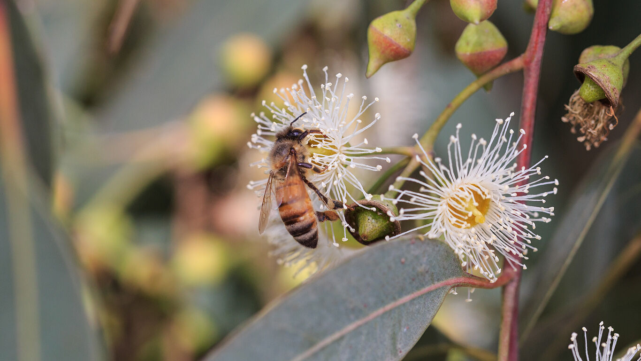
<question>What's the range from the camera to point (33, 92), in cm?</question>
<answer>~11.9 cm</answer>
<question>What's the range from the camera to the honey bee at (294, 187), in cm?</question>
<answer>~9.2 cm</answer>
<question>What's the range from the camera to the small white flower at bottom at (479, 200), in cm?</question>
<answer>~9.0 cm</answer>
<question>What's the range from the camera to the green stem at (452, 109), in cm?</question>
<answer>~8.4 cm</answer>
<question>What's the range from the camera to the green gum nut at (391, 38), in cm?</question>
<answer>~8.4 cm</answer>
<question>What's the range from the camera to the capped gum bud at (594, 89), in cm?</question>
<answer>~7.8 cm</answer>
